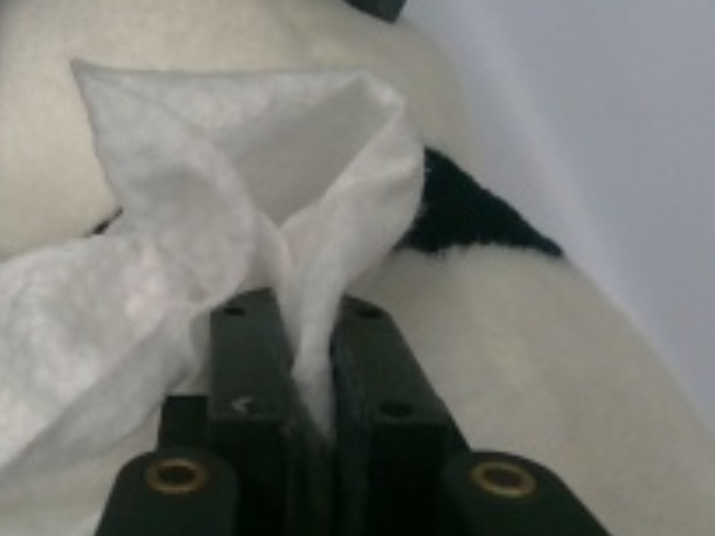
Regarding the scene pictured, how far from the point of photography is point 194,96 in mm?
124

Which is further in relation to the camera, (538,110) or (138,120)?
(538,110)

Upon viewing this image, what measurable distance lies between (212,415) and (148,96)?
0.214 ft

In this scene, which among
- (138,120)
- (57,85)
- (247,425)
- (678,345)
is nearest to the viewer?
(247,425)

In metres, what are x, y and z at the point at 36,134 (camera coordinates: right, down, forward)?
(-0.068, -0.029, 0.154)

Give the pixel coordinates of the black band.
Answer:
(481, 208)

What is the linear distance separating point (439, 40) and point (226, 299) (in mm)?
205

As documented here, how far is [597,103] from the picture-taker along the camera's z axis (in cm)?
28.8

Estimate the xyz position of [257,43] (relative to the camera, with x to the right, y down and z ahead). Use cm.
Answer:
(-2.2, -4.8, 16.3)

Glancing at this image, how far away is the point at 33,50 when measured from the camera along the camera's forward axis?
15.6 cm

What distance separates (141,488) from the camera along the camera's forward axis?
0.067 meters

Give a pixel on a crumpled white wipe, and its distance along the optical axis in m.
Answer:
[176, 282], 0.126 m

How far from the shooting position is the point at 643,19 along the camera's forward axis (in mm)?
305

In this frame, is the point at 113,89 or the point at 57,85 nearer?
the point at 113,89

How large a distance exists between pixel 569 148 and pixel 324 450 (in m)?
0.212

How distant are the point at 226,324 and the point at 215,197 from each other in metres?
0.027

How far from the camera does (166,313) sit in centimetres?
12.4

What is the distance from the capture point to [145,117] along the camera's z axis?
4.69 inches

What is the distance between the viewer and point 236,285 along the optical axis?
0.391ft
